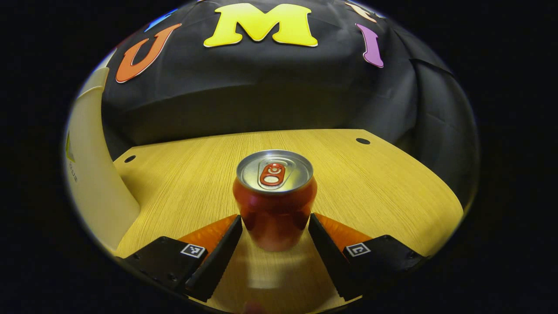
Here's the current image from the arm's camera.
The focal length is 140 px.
Where along the depth axis is the surface at 223,247, counting from the camera?
1. 8 in
2. 3 in
3. 5 in
2.
Would you say the surface at 313,136 or the surface at 195,74 is farther from the camera?
1. the surface at 195,74
2. the surface at 313,136
2.
need distance the surface at 223,247 to the surface at 297,257
1. 15 in
2. 3 in
3. 7 in
2.
Can you tell how far the surface at 297,257 is from the camera?
1. 7 in
2. 3 in
3. 2 in
4. 5 in
4.
farther from camera: the surface at 358,157 or the surface at 242,129?
1. the surface at 242,129
2. the surface at 358,157
1.
depth of the surface at 201,141
1. 16 in
2. 31 in
1.
Estimate how far the surface at 313,136 lies from the surface at 201,141 in the physical scene.
1. 29 in
2. 15 in
2.
